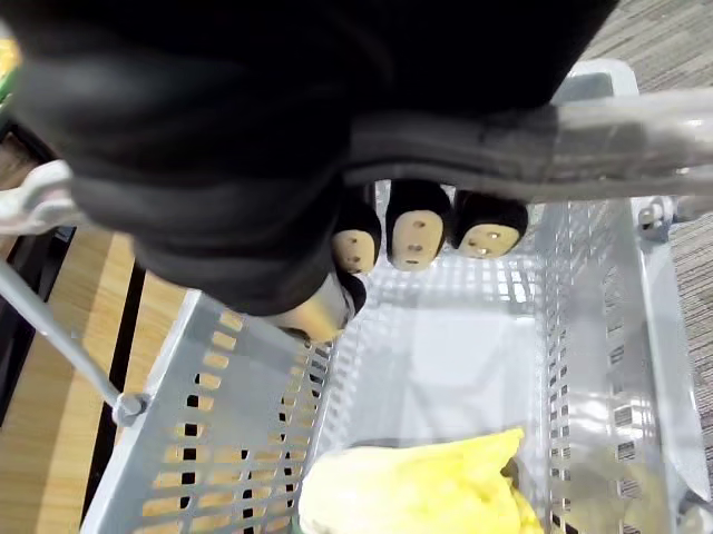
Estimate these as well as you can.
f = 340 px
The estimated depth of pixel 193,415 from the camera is 21.2 cm.
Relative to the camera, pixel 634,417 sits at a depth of 12.6 cm.
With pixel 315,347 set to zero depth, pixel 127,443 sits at -16.0 cm.
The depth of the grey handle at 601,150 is 6.0 cm.
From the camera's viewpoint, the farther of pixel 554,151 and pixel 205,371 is pixel 205,371.
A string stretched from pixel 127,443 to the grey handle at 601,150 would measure 22.9 cm.
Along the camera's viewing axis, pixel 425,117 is 6.2 cm out.
